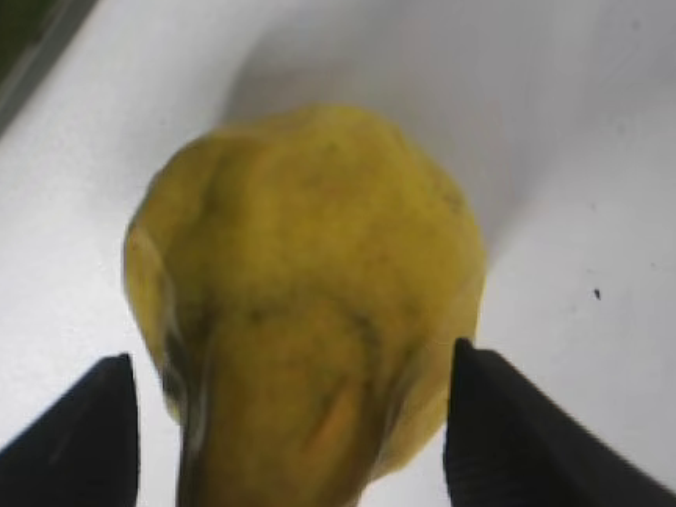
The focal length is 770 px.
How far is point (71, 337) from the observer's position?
0.183m

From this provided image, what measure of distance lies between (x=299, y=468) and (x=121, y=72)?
0.336 feet

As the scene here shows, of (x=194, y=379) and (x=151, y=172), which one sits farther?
(x=151, y=172)

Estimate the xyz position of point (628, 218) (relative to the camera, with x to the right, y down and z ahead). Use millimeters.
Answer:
(65, -8, 175)

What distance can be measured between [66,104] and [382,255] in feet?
0.290

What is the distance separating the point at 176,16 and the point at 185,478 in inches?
3.93

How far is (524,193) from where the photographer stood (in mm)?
173

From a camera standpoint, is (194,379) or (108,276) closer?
(194,379)

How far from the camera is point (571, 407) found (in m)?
0.189

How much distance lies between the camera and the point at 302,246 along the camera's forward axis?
115 millimetres

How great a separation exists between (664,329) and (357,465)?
10.7 cm

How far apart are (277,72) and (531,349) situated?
8.7cm

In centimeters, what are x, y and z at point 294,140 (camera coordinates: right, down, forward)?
(-0.7, -1.9, 12.7)

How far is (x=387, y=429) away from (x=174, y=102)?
3.55 inches

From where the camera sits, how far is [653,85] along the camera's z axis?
167mm

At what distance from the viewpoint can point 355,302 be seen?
0.374 ft

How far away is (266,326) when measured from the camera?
10.9 centimetres

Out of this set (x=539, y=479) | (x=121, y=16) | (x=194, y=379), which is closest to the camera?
(x=539, y=479)

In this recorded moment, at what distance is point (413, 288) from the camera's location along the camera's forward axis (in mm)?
121

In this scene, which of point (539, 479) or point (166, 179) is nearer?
point (539, 479)

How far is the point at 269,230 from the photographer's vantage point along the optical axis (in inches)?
4.55

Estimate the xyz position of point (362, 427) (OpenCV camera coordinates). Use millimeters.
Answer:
(3, 24, 107)

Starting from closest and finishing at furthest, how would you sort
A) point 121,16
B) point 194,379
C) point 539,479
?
point 539,479 → point 194,379 → point 121,16
